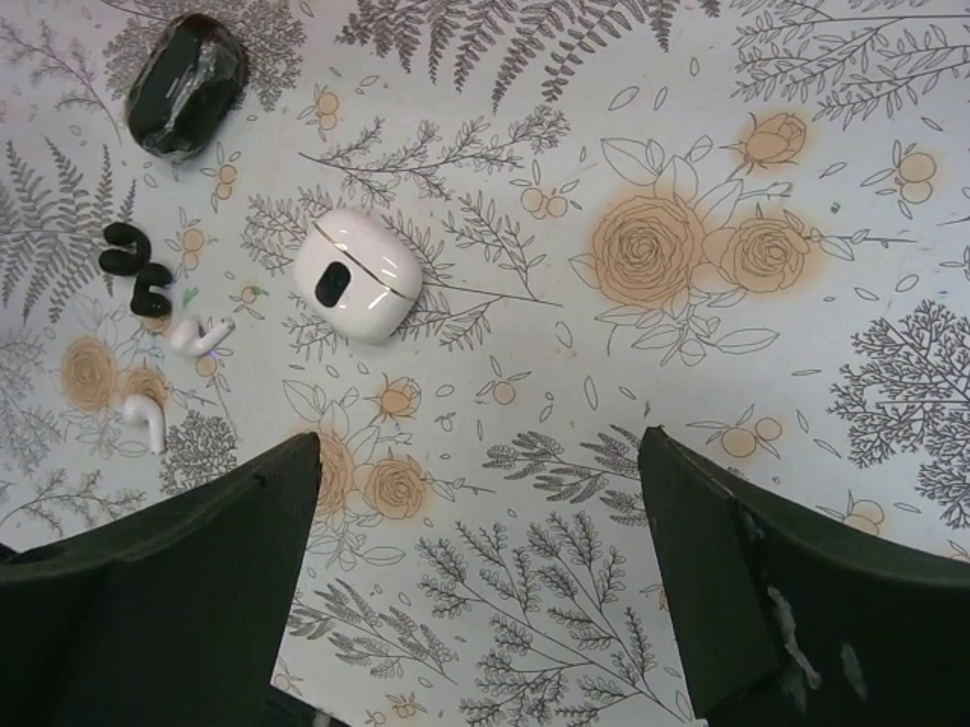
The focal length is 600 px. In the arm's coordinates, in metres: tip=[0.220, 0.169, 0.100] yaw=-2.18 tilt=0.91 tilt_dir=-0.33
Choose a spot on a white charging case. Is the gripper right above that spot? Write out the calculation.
White charging case: pixel (358, 276)
Where the gripper would land: (558, 416)
Gap right in the picture ≈ -0.074 m
Gap up in the picture ≈ 0.055 m
Picture right, in the arm's axes = (cos(yaw), sin(yaw)) = (cos(-2.18), sin(-2.18)) = (-0.572, -0.820)
Picture up, in the arm's axes = (-sin(yaw), cos(yaw)) = (0.820, -0.572)
Move = gap right · picture right + gap up · picture up = -0.074 · (-0.572, -0.820) + 0.055 · (0.820, -0.572) = (0.087, 0.029) m
New position = tip + move = (0.220, 0.169) + (0.087, 0.029) = (0.307, 0.198) m
Length of the move = √(0.087² + 0.029²) = 0.092 m
Lined up (within 0.02 m)? 0.092 ≥ 0.02, so no
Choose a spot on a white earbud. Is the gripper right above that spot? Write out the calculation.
White earbud: pixel (140, 409)
Where the gripper would land: (558, 416)
Gap right in the picture ≈ -0.206 m
Gap up in the picture ≈ -0.002 m
Picture right, in the arm's axes = (cos(yaw), sin(yaw)) = (cos(-2.18), sin(-2.18)) = (-0.572, -0.820)
Picture up, in the arm's axes = (-sin(yaw), cos(yaw)) = (0.820, -0.572)
Move = gap right · picture right + gap up · picture up = -0.206 · (-0.572, -0.820) + (-0.002) · (0.820, -0.572) = (0.116, 0.170) m
New position = tip + move = (0.220, 0.169) + (0.116, 0.170) = (0.336, 0.339) m
Length of the move = √(0.116² + 0.170²) = 0.206 m
Lined up (within 0.02 m)? 0.206 ≥ 0.02, so no
